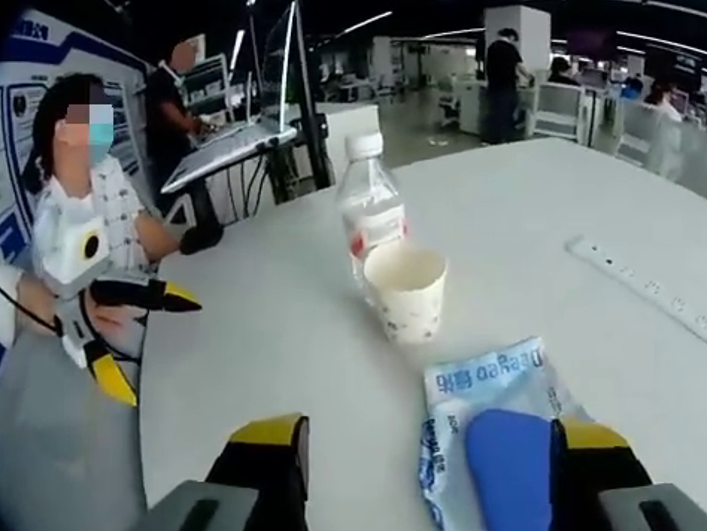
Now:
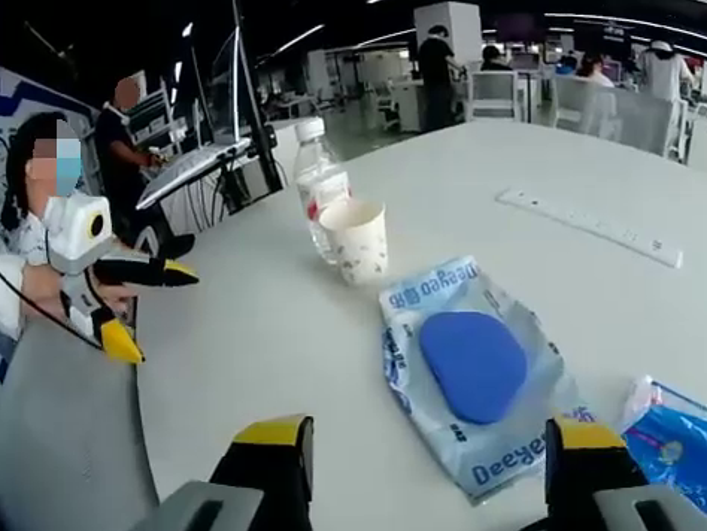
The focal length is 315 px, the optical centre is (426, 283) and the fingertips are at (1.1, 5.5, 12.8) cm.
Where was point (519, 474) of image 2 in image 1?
out of view
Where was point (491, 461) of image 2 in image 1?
out of view
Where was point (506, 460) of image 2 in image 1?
out of view
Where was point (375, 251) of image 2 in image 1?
[427, 316]
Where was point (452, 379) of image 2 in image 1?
[494, 494]
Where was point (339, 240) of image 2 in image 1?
[385, 300]
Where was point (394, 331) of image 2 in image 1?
[437, 424]
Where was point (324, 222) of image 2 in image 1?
[369, 273]
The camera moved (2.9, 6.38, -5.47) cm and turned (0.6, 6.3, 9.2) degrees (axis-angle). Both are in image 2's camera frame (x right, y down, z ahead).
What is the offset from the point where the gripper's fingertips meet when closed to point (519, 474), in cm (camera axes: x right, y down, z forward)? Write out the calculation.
Same point in image 1: out of view, so can't triangulate
Estimated depth ≈ 15.4 cm
Right of the camera ≈ 5.5 cm
Down from the camera ≈ 11.2 cm
Offset = (right, down, depth) - fingertips = (5.5, 11.2, 15.4) - (1.1, 5.5, 12.8) = (4.4, 5.7, 2.6) cm
Between the fingers? no
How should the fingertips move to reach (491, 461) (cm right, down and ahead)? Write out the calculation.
Same point in image 1: out of view, so can't triangulate
Estimated depth ≈ 17.4 cm
Right of the camera ≈ 4.1 cm
Down from the camera ≈ 11.3 cm
Offset = (right, down, depth) - fingertips = (4.1, 11.3, 17.4) - (1.1, 5.5, 12.8) = (3.0, 5.8, 4.6) cm
Between the fingers? no
